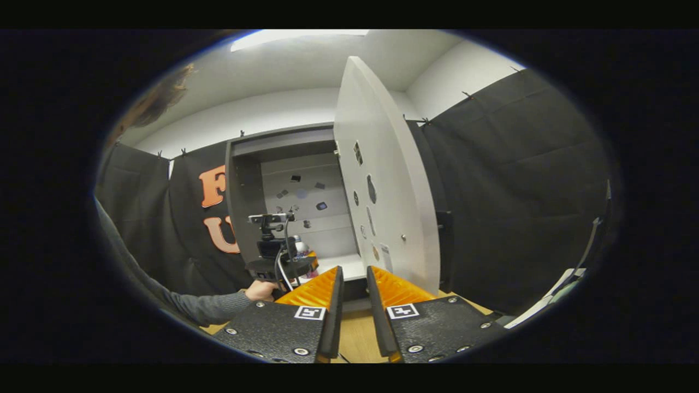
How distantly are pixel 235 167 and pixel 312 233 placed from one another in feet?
1.758

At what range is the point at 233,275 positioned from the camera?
82.6 centimetres

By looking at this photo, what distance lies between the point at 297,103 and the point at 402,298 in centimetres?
136.2

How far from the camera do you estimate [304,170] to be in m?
0.802

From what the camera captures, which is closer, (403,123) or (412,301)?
(412,301)

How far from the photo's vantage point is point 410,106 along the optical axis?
107.3cm

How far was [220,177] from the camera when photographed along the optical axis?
2.534ft

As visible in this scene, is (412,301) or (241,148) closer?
(412,301)

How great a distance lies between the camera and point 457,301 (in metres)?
0.062

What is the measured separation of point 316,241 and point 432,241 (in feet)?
2.530

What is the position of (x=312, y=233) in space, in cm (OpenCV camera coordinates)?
(-19.1, 13.8, 83.3)

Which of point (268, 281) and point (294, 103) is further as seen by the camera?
point (294, 103)

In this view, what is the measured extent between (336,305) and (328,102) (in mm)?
1359

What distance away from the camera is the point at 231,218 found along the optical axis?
405 mm

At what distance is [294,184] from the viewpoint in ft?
2.610

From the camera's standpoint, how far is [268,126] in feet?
2.936

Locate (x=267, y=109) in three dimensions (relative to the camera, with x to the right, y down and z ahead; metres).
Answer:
(-0.610, -0.843, 0.870)
